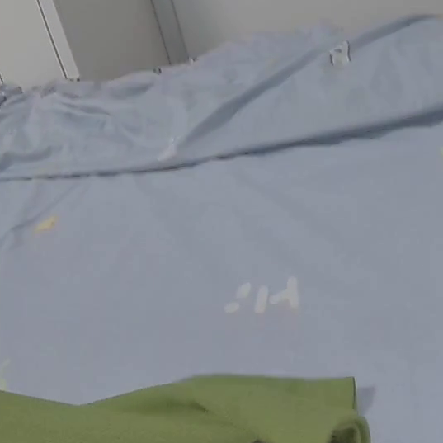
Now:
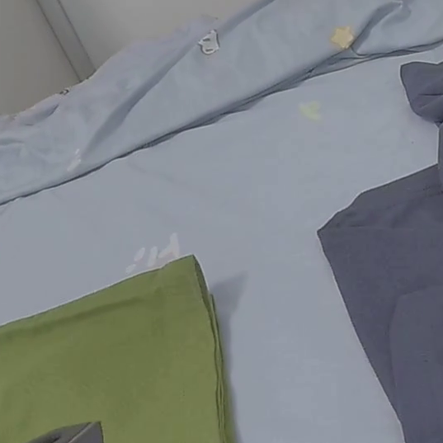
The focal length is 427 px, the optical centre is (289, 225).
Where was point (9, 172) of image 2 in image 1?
[88, 144]
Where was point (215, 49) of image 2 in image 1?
[347, 63]
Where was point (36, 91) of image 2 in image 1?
[124, 64]
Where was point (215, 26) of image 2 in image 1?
[347, 38]
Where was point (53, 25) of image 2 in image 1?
[154, 1]
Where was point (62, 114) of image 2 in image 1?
[160, 95]
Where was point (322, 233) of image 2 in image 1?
out of view
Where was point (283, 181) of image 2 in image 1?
[431, 241]
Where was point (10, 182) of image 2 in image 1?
[87, 156]
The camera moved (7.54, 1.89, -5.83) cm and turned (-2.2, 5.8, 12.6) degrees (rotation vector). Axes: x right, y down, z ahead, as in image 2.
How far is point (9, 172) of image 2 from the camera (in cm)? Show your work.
Same point in image 1: (88, 144)
Lens distortion: too large to triangulate
Estimated depth ≈ 59.2 cm
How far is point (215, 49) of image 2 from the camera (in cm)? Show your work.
Same point in image 1: (347, 63)
Lens distortion: too large to triangulate
Estimated depth ≈ 56.4 cm
